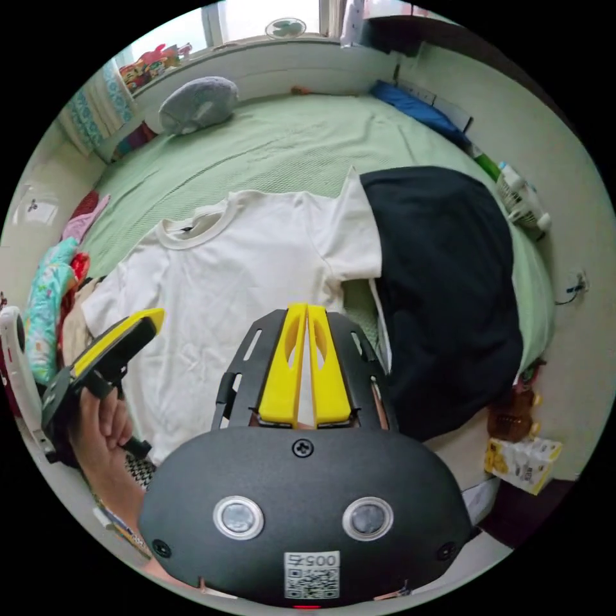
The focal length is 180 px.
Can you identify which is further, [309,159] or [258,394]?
[309,159]

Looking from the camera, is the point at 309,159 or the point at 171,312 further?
the point at 309,159

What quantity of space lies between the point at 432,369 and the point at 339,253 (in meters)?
0.189

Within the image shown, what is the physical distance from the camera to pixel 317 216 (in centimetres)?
29.9

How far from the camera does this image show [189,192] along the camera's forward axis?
0.339 m

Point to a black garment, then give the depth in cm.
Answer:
[449,282], 16.5 cm

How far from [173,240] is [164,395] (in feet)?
0.992

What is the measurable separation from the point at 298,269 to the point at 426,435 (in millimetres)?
305

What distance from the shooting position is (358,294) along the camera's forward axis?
26.3cm

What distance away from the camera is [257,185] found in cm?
32.6

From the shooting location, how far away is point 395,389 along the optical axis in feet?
0.582

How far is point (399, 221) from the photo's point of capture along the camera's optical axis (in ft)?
0.629

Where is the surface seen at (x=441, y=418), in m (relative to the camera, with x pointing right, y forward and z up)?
(0.169, 0.168, -0.138)

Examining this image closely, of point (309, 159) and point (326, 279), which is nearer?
point (326, 279)

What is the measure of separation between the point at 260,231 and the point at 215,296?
0.451 feet

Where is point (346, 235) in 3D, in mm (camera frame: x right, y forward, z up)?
(53, 242, 110)

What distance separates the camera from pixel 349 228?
239mm

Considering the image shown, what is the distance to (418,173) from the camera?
0.194 meters
